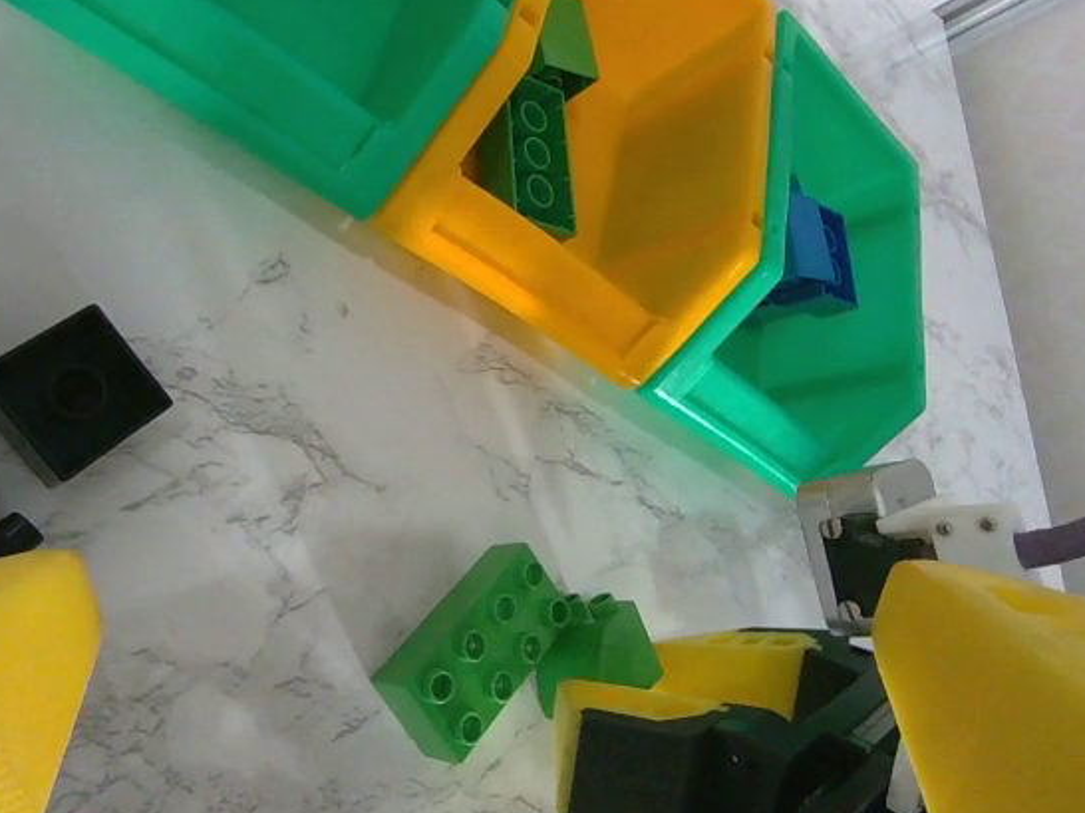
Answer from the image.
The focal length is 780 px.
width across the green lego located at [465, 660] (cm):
3.5
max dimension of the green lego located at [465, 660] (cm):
6.4
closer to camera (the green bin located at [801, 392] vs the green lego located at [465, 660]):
green lego
